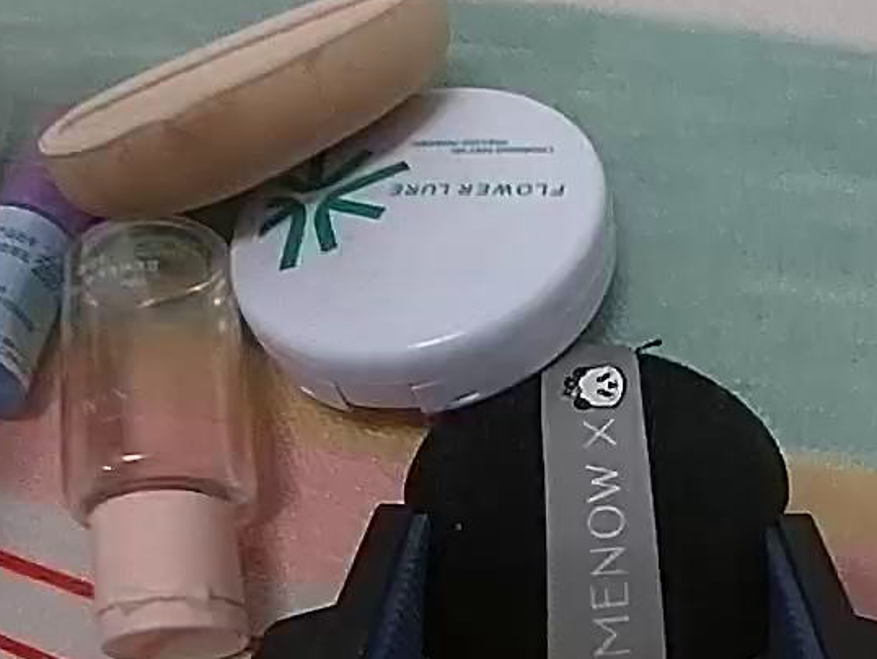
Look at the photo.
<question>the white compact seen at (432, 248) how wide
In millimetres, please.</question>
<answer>Approx. 53 millimetres.</answer>
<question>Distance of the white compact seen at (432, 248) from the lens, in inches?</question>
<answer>Approx. 5.3 inches.</answer>
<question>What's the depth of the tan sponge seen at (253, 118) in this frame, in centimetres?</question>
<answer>Approx. 13.3 centimetres.</answer>
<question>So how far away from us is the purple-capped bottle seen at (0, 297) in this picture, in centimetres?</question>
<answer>Approx. 14.1 centimetres.</answer>
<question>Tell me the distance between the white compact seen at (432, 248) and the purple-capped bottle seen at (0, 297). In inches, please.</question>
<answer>Approx. 2.9 inches.</answer>
